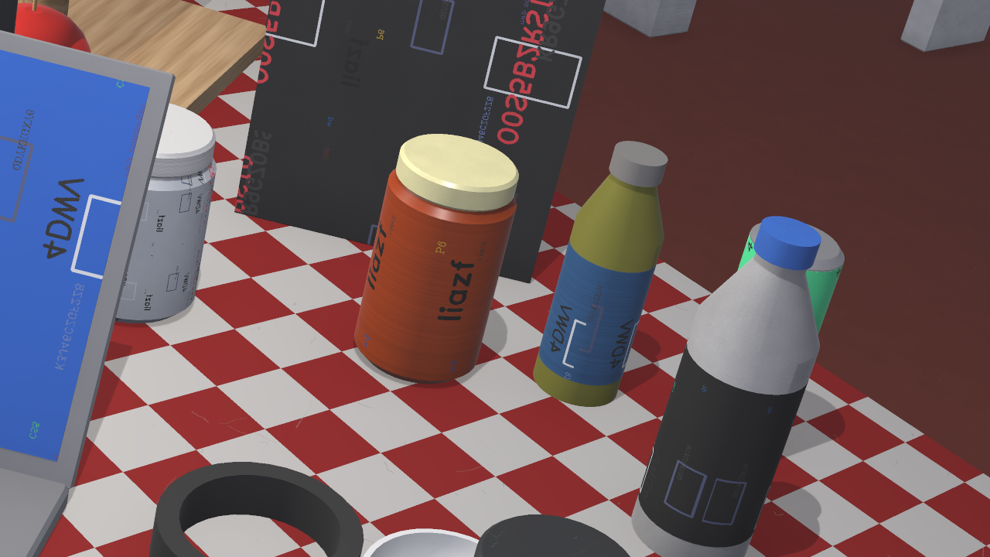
Measured from the camera, the closer of the jar located at (436, 258) and the surface at (622, 550) is the surface at (622, 550).
Straight-line distance, the bottle located at (732, 401) to the surface at (412, 50): 13.1 inches.
Checking the surface at (412, 50) against the bottle located at (732, 401), the one with less depth is the bottle located at (732, 401).
